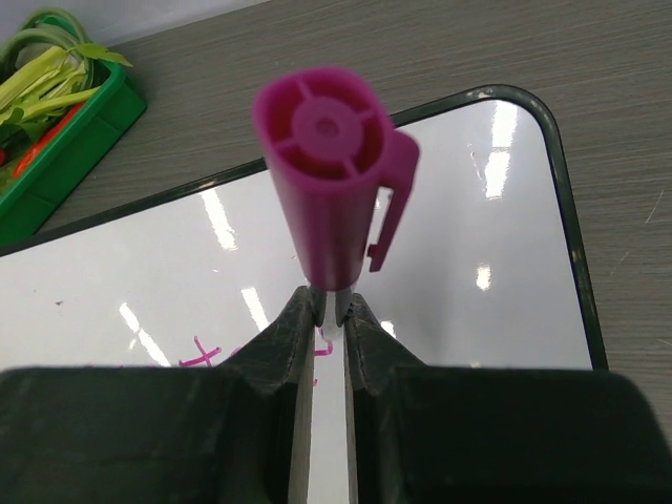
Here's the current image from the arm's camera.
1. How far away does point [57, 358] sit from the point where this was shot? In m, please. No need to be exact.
0.24
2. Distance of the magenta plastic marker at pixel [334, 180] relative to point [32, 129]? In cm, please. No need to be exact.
56
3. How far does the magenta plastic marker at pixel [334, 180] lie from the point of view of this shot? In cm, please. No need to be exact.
6
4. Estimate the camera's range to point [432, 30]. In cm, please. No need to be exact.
40
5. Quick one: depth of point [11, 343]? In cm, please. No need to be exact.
24
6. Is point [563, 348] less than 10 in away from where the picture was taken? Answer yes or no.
Yes
